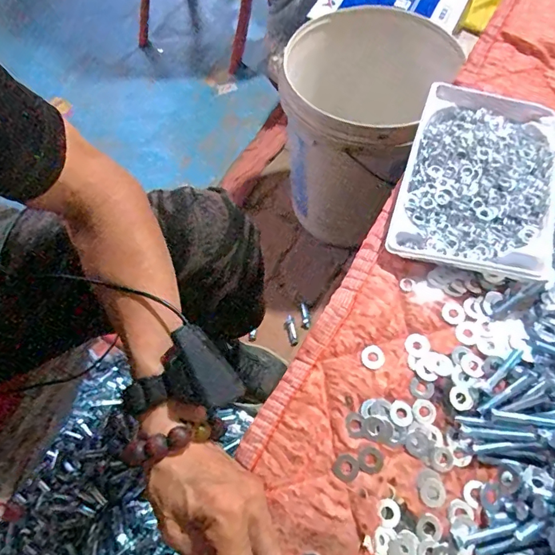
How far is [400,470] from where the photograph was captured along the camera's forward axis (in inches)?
15.24

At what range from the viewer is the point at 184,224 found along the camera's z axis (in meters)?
0.438

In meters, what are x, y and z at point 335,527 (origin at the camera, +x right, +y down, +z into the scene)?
(0.047, 0.202, 0.369)

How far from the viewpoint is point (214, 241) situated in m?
0.441

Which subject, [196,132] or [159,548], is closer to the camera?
[159,548]

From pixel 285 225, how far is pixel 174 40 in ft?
2.130

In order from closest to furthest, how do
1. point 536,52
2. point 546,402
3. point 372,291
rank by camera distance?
point 546,402 < point 372,291 < point 536,52

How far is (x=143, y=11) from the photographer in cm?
124.1

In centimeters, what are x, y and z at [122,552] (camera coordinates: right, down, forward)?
(-24.0, 42.7, 70.7)

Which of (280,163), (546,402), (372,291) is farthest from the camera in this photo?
(280,163)

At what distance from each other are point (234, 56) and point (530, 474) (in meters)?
1.127

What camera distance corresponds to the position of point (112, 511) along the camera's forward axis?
73.5cm

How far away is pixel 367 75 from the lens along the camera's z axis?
0.917m

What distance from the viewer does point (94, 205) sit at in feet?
1.228

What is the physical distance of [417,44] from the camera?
795 mm

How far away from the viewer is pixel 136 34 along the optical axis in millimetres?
1256

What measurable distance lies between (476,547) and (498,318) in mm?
200

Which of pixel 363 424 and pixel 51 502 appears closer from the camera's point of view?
pixel 363 424

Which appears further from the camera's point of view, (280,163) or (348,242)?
(280,163)

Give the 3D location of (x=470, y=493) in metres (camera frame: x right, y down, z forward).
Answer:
(0.160, 0.180, 0.379)

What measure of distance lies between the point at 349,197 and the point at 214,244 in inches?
18.29

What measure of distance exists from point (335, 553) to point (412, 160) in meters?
0.394

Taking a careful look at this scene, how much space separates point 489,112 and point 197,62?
0.909 metres
